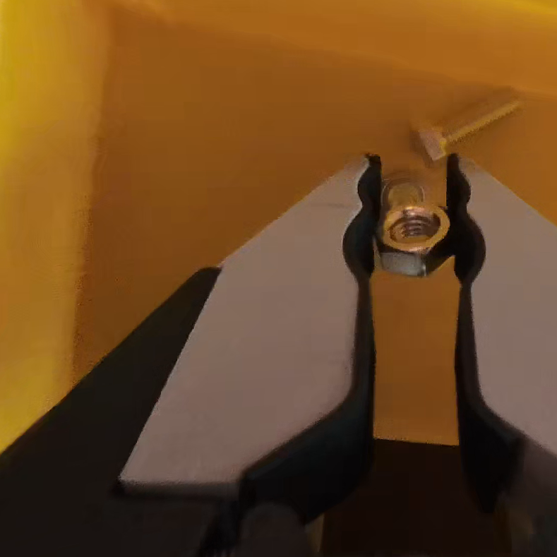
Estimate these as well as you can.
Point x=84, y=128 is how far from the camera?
7.4 inches.

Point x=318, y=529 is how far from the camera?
6.3 inches.

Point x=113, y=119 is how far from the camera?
7.6 inches.

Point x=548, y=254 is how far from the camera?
3.6 inches.

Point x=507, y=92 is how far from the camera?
6.7 inches.

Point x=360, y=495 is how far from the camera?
6.9 inches.

